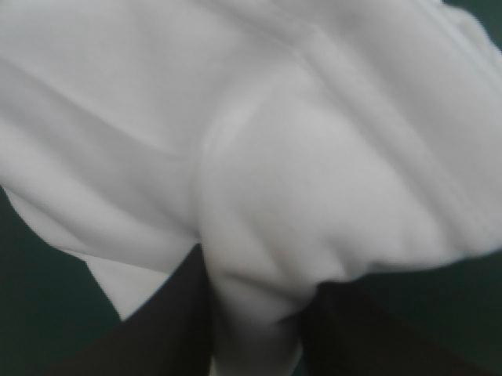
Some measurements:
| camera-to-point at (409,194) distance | 108 mm. |
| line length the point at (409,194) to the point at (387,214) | 9 mm. |
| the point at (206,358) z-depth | 110 mm. |
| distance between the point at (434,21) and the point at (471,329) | 84 mm. |
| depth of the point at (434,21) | 102 mm. |
